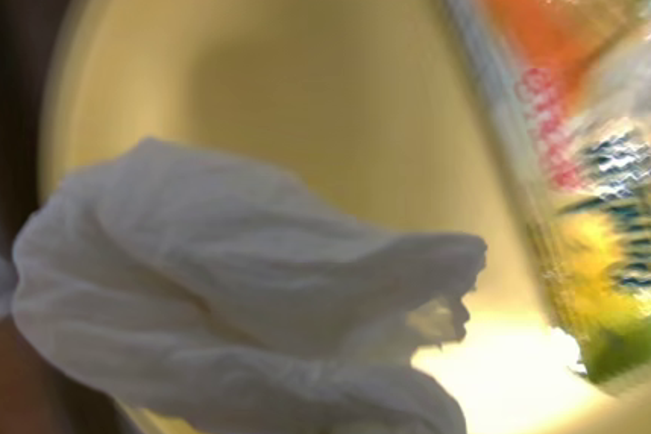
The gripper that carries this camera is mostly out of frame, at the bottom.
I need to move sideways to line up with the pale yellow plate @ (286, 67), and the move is 6 mm left.
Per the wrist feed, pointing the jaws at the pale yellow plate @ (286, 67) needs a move up.
